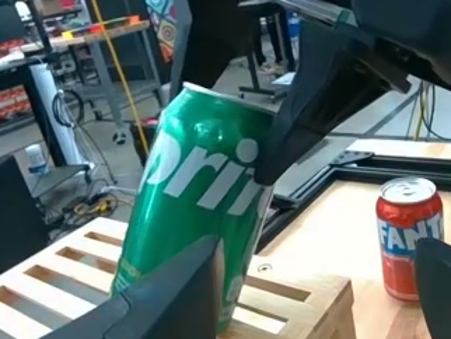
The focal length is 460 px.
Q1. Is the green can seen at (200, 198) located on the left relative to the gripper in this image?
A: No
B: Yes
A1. B

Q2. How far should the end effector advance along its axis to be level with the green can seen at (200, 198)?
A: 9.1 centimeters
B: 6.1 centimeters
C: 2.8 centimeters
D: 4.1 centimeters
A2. A

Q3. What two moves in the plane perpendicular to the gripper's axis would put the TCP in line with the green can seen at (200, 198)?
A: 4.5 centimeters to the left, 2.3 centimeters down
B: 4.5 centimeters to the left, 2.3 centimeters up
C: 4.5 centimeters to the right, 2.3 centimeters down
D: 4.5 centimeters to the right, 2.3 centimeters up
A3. A

